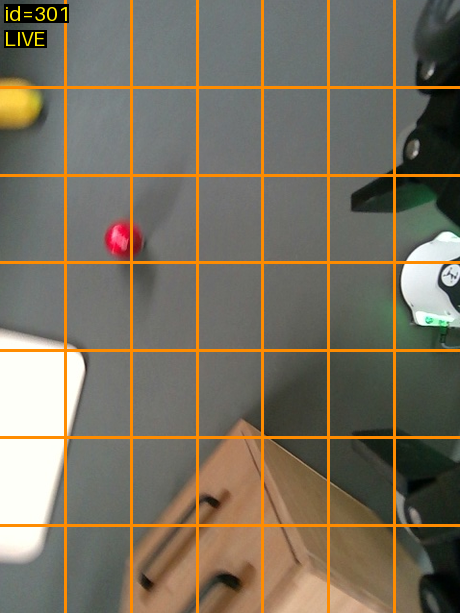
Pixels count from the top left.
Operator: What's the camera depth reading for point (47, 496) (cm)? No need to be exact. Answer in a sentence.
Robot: The camera is 64 cm from point (47, 496).
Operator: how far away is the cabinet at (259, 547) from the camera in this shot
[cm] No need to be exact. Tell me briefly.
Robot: Around 45 cm.
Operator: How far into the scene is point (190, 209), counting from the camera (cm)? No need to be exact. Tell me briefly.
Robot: Maybe 62 cm.
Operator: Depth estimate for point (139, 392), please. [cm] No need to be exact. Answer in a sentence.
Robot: I'd say 64 cm.
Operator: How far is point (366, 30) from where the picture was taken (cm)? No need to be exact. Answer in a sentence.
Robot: It's about 64 cm away.
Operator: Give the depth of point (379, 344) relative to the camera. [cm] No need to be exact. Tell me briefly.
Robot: Around 72 cm.
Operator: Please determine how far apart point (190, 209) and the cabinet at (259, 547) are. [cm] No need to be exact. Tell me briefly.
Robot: ~50 cm
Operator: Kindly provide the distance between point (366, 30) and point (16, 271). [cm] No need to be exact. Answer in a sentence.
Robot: I'd say 72 cm.
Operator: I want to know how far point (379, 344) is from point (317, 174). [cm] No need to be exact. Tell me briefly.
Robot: Around 34 cm, point to point.
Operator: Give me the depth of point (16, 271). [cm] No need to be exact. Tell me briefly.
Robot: Close to 58 cm.
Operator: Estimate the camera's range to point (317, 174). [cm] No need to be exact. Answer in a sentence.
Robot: The depth is 66 cm.
